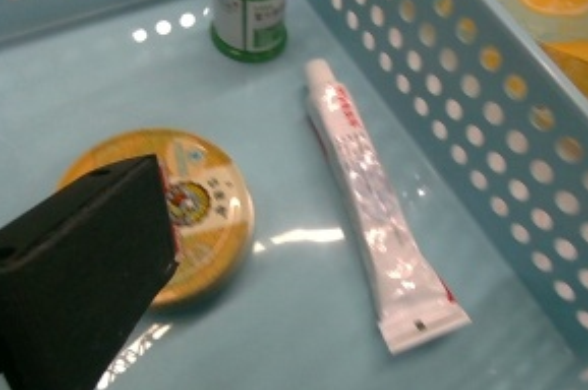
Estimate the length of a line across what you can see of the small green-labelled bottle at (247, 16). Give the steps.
Actual span: about 3.3 cm
Opposite edges: (212, 16), (283, 16)
Span in pixels = 283 - 212 = 71 px
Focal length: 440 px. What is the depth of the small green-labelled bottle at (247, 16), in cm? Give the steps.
Distance = focal length * actual span / span in pixels = 440 * 3.3 / 71 = 20.5 cm
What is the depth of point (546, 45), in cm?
20.7
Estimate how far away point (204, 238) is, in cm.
16.3
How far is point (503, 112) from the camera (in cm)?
17.0
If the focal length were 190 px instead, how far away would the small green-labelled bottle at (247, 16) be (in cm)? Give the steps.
Distance = focal length * actual span / span in pixels = 190 * 3.3 / 71 = 8.8 cm
